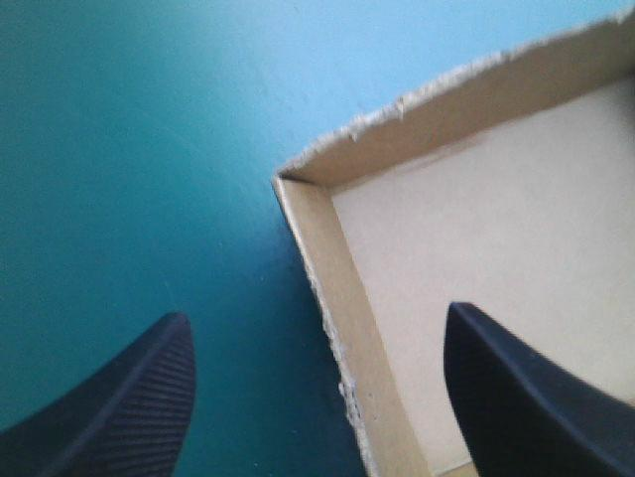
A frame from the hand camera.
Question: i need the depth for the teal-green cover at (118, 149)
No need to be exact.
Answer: 12 inches

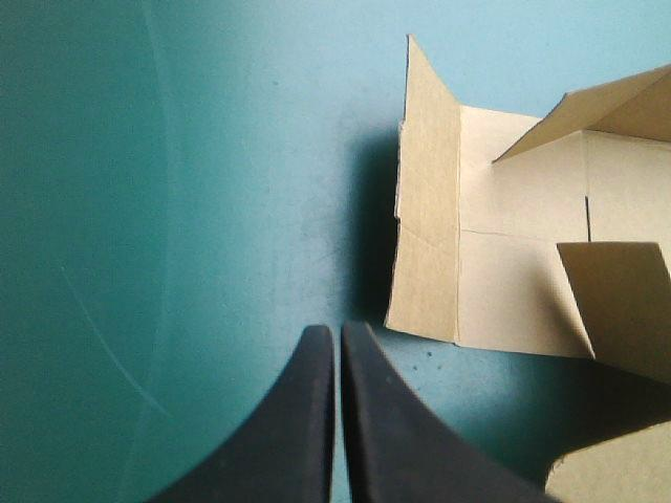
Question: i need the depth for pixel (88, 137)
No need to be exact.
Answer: 13 inches

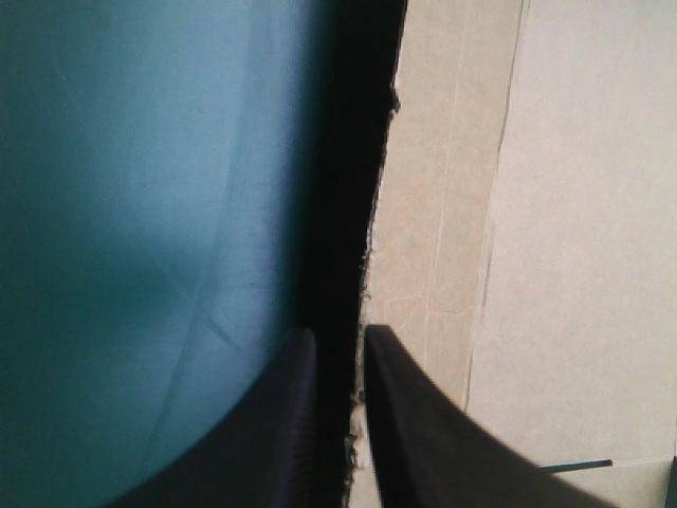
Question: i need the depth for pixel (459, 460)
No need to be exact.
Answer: 3 inches

